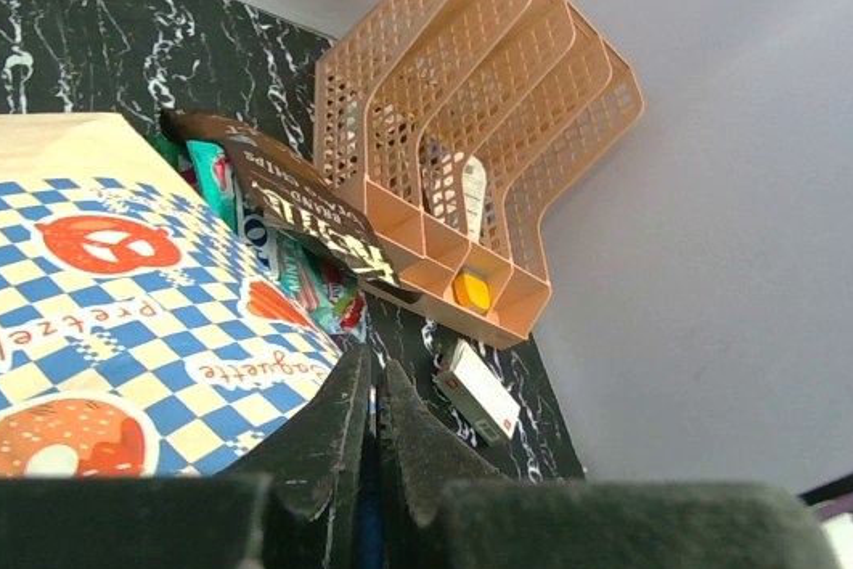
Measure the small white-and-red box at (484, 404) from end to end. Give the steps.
Real size ≈ 13.3 cm
Edges: (437, 347), (511, 436)
Size in pixels = √((511 − 437)² + (436 − 347)²) = 116 px
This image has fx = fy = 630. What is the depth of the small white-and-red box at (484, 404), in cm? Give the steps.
Distance = focal length × real size / size in pixels = 630 × 13.3 / 116 = 72.2 cm
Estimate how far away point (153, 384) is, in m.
0.184
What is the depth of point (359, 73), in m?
0.741
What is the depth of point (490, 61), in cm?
81.0
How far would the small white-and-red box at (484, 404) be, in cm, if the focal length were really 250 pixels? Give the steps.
Distance = focal length × real size / size in pixels = 250 × 13.3 / 116 = 28.7 cm
